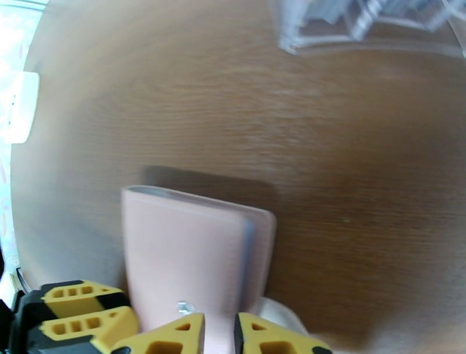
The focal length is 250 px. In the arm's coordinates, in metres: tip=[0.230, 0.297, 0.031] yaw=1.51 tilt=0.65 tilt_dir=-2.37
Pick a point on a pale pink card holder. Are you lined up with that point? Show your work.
Pale pink card holder: pixel (198, 252)
Going straight down, the gripper lands at: (245, 304)
Offset right in the image: about -0.019 m
Offset up in the image: about 0.023 m
Image right, in the arm's axes = (cos(yaw), sin(yaw)) = (cos(1.51), sin(1.51)) = (0.061, 0.998)
Image up, in the arm's axes = (-sin(yaw), cos(yaw)) = (-0.998, 0.061)
Move = offset right * image right + offset up * image up = -0.019 * (0.061, 0.998) + 0.023 * (-0.998, 0.061) = (-0.024, -0.018) m
Target = tip + move = (0.230, 0.297) + (-0.024, -0.018) = (0.206, 0.279) m
Distance to move = sqrt((-0.024)^2 + (-0.018)^2) = 0.030 m
Lined up (within 0.02 m)? 0.030 >= 0.02, so no
